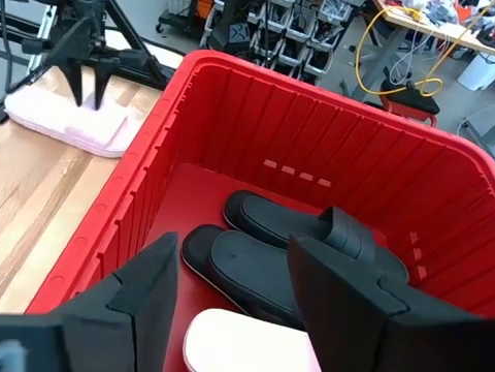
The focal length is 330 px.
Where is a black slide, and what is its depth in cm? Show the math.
Location: (255, 215)
Endpoints: (225, 204), (387, 249)
Apparent span = sqrt((387 - 225)**2 + (249 - 204)**2) = 168 px
Physical span ~ 23.2 cm
Distance = focal length * physical span / apparent span = 330 * 23.2 / 168 = 45.6 cm
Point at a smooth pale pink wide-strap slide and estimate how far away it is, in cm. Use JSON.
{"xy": [234, 342], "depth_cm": 35.3}
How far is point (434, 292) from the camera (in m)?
0.427
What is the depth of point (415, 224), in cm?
50.5
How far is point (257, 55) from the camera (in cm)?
223.0
